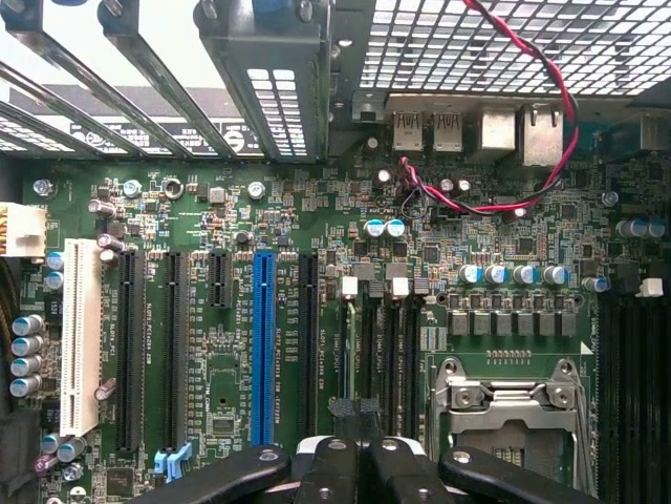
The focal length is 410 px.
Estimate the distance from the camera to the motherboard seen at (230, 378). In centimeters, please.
19.3 cm
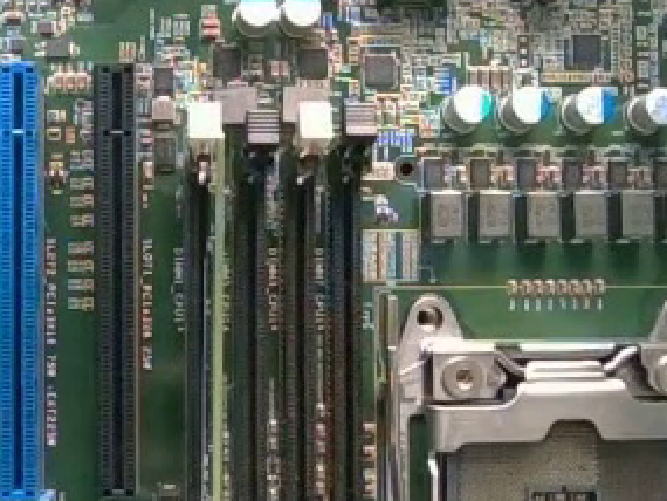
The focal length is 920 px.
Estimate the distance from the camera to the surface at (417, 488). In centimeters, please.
20.2 cm
